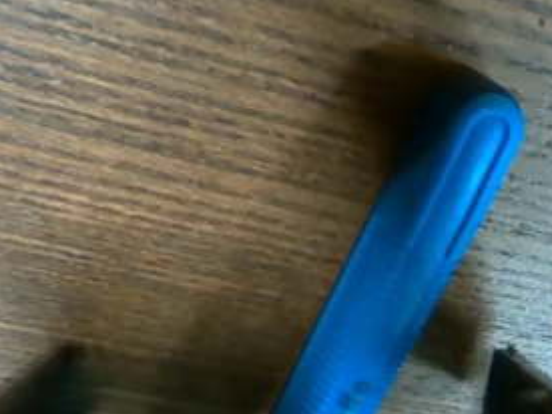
[request] Give the depth of point (x=426, y=63) relative to the camera.
(A) 8.0cm (B) 4.0cm
[reply] A
[request] How far off is point (x=458, y=39) from whoever took this picture?
(A) 4.1cm (B) 7.8cm (C) 14.8cm (D) 27.9cm
[reply] B
[request] Work out how far point (x=388, y=129) is from the camera's viewpoint.
(A) 4.2cm (B) 8.4cm
[reply] B
[request] Would you say point (x=245, y=89) lies more than 4cm from where the camera is?
(A) Yes (B) No
[reply] A
[request] distance from camera to point (x=91, y=83)?
(A) 2.2cm (B) 8.0cm (C) 3.4cm (D) 5.2cm
[reply] B
